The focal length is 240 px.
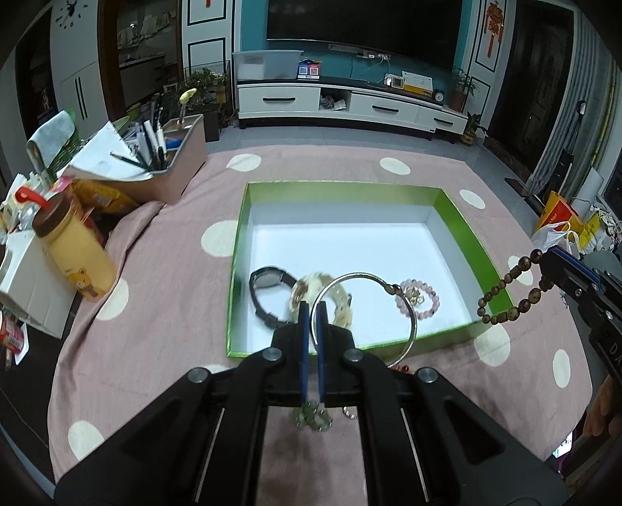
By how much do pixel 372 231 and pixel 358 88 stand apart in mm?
1634

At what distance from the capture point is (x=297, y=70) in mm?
1366

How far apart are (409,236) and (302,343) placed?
291 millimetres

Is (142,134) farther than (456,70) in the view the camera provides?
No

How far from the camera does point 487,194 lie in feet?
1.540

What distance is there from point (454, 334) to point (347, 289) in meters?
0.130

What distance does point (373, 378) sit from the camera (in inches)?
2.63

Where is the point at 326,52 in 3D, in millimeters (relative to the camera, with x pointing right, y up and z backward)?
(125, 1570, -1465)

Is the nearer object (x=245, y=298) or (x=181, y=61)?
(x=245, y=298)

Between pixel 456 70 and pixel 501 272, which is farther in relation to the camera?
pixel 456 70

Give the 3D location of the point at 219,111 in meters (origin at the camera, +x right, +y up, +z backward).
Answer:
(-0.630, 0.928, -1.366)

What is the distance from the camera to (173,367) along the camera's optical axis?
18.9 centimetres

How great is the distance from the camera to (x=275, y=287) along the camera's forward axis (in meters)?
0.263

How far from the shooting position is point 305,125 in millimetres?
1707

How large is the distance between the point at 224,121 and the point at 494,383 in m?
2.005

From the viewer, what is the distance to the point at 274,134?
157.6 centimetres

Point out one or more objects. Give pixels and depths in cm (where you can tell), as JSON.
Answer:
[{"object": "bottle", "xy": [76, 249]}, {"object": "box", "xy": [237, 249], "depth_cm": 20.7}, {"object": "bracelet", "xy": [422, 298]}]

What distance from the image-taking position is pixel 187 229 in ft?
1.032
